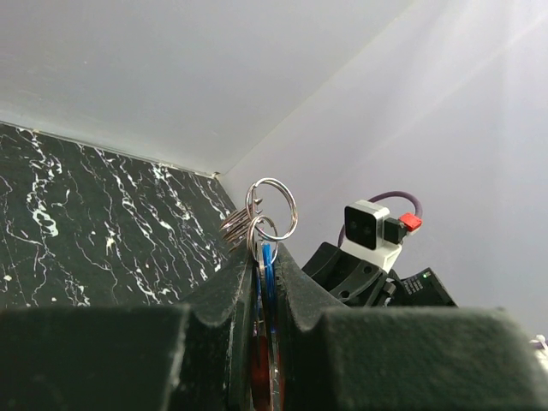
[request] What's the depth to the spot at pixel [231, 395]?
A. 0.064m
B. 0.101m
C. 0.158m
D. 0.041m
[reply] A
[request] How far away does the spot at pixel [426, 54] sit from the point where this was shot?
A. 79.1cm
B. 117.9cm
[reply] A
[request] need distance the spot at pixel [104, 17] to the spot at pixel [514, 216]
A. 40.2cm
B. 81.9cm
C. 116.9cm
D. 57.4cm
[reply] B
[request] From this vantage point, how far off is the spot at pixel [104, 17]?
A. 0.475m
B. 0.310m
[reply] A
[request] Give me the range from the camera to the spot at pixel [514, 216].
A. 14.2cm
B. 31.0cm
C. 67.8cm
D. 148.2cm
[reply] C
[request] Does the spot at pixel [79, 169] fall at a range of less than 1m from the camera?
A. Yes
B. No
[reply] A
